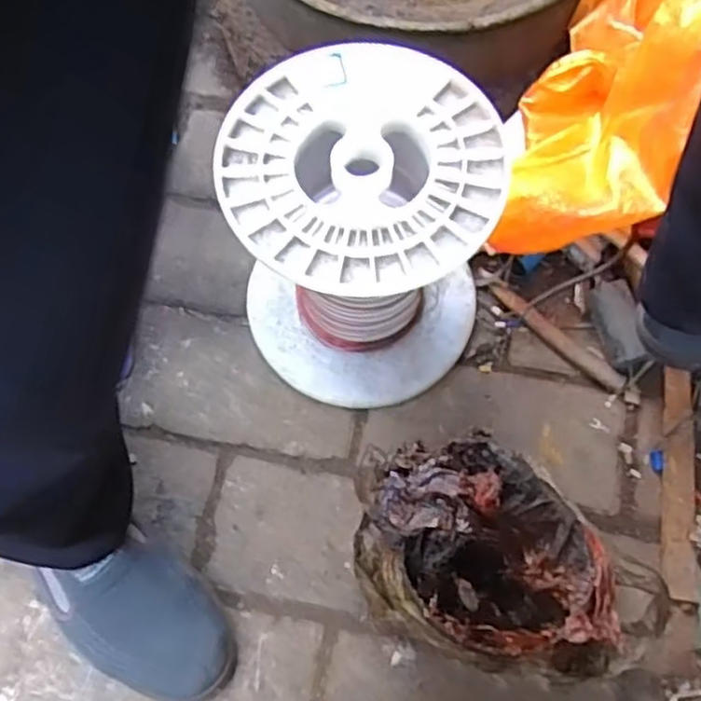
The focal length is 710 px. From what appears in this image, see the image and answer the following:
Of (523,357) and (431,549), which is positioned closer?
(431,549)

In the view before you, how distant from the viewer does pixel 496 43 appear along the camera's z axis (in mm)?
659

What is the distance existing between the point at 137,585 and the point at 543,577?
305 mm

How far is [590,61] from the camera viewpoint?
2.113 feet

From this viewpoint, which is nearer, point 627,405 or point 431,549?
point 431,549

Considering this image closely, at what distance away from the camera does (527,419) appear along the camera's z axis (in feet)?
2.194

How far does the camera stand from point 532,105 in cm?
66.6

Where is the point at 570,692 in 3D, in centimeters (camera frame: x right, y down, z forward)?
(17.8, 27.7, 58.0)

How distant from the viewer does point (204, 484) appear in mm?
647

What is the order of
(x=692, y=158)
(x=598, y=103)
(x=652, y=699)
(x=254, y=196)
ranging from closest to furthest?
(x=692, y=158) < (x=254, y=196) < (x=652, y=699) < (x=598, y=103)

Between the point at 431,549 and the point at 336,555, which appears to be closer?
the point at 431,549

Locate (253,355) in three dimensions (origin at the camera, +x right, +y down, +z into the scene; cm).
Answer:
(-9.4, 0.5, 68.6)

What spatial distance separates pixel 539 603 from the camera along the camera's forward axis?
51.4 centimetres

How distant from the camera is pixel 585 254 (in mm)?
696

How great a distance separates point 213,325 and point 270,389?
9.1 cm

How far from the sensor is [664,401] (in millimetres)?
657

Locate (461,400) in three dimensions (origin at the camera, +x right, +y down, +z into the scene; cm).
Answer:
(10.5, 4.7, 67.4)

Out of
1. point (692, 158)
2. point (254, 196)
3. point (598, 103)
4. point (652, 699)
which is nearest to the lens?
point (692, 158)

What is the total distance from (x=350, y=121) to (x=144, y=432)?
1.127 ft

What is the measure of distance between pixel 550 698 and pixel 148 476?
0.390 metres

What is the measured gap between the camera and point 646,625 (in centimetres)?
51.3

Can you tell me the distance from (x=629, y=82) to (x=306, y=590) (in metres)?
0.518

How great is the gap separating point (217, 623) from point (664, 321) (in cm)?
41.3
